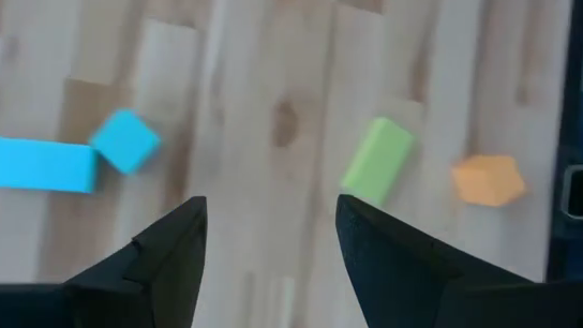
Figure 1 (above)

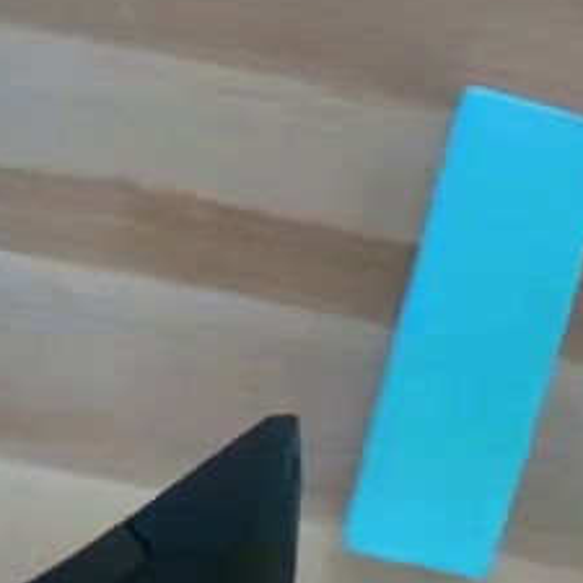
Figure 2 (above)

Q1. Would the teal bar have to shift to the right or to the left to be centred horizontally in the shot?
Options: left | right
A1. left

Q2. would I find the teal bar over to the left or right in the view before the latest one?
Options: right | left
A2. left

